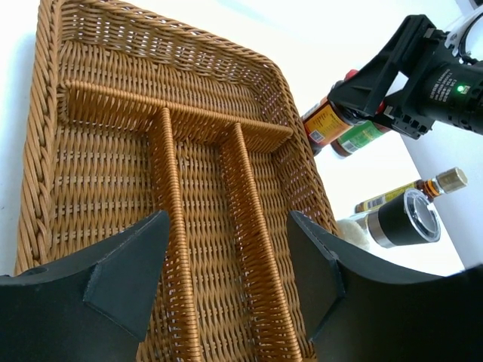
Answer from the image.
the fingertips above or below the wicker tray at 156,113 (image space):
Below.
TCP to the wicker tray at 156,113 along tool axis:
6.1 inches.
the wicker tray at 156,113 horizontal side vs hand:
Left.
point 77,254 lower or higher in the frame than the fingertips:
Lower.
